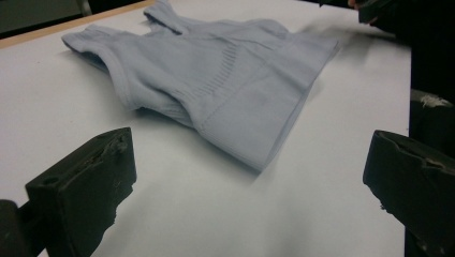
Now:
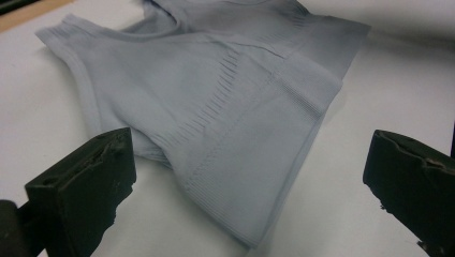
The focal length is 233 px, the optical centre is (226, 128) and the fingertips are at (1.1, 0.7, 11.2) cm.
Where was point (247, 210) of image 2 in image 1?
[252, 144]
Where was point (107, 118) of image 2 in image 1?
[134, 81]
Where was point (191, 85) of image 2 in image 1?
[200, 65]
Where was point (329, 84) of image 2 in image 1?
[310, 69]
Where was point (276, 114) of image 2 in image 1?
[269, 87]
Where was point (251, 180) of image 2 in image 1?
[253, 127]
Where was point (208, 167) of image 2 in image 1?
[219, 114]
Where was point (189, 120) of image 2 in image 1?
[200, 86]
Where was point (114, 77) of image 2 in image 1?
[137, 57]
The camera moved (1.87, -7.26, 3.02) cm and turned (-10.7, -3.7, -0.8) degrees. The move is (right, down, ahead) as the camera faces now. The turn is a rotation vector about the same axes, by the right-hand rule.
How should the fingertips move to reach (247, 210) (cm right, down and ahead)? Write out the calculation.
Same point in image 1: (252, 144)
Lens distortion: small
With the camera's turn undone = (252, 144) rotated by (10.7, 3.7, 0.8) degrees = (268, 101)
Disparity in y = 101 - 210 = -109 px
Pixels from centre = 101 - 128 = -27 px
Depth = (focal length * move down - pixels from centre * move ahead) / disparity = (233 * (-7.26) - (-27) * 3.02) / (-109) = (-1691.58 - (-81.54)) / (-109) = -1610.04 / (-109) = 14.8 cm
Right of the camera = (x - centre x) * depth / focal length = (247 - 226) * 14.8 / 233 = 1.3 cm
Down from the camera = (y - centre y) * depth / focal length = (210 - 128) * 14.8 / 233 = 5.2 cm
Offset = (right, down, depth) - fingertips = (1.3, 5.2, 14.8) - (1.1, 0.7, 11.2) = (0.2, 4.5, 3.6) cm
Is that point where the fingertips would close? no
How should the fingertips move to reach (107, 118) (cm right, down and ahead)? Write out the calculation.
Same point in image 1: (134, 81)
Lens distortion: small
With the camera's turn undone = (134, 81) rotated by (10.7, 3.7, 0.8) degrees = (147, 34)
Disparity in y = 34 - 118 = -84 px
Pixels from centre = 34 - 128 = -94 px
Depth = (focal length * move down - pixels from centre * move ahead) / disparity = (233 * (-7.26) - (-94) * 3.02) / (-84) = (-1691.58 - (-283.88)) / (-84) = -1407.7 / (-84) = 16.8 cm
Right of the camera = (x - centre x) * depth / focal length = (107 - 226) * 16.8 / 233 = -8.6 cm
Down from the camera = (y - centre y) * depth / focal length = (118 - 128) * 16.8 / 233 = -0.7 cm
Offset = (right, down, depth) - fingertips = (-8.6, -0.7, 16.8) - (1.1, 0.7, 11.2) = (-9.7, -1.4, 5.6) cm
Is that point where the fingertips would close? no
